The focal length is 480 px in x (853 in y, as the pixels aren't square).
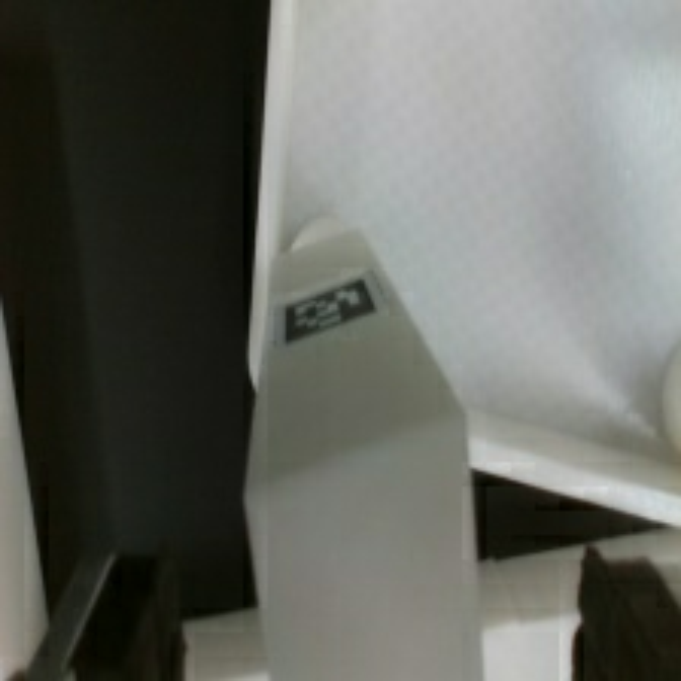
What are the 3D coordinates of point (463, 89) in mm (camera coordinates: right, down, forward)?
(47, -55, 191)

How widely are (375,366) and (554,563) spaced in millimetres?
156

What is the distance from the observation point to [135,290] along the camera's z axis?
199 mm

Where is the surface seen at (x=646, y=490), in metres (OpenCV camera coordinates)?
(0.127, 0.037, 0.203)

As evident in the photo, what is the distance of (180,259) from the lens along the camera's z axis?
0.20 metres

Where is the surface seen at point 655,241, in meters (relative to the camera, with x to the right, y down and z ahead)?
(0.128, -0.022, 0.200)

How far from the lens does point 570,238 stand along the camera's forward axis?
0.20m

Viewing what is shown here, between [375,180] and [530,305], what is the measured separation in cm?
7.2

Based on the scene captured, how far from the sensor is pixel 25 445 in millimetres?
205

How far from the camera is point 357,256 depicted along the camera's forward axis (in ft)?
0.45

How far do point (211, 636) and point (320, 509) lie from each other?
0.16m

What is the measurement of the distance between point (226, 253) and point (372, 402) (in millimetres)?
131

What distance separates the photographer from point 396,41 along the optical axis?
189 millimetres

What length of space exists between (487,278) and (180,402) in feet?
0.43

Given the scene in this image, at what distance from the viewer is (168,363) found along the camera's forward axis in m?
0.20

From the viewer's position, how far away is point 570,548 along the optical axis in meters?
0.21

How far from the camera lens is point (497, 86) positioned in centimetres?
19.1

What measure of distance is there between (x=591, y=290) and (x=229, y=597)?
6.80 inches
